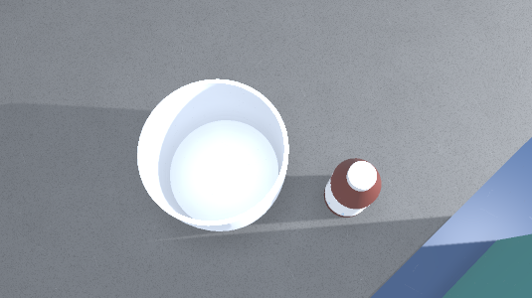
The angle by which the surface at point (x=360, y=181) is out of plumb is 89 degrees.
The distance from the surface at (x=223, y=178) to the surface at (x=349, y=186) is 0.190 m.
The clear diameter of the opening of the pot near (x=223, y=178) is 0.156 m.
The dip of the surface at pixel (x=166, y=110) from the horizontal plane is 89 degrees.
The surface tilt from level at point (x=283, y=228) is 0 degrees.
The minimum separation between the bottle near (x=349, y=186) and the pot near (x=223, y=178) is 0.052 m.
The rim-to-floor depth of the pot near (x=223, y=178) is 0.117 m.
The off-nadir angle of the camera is 15 degrees.
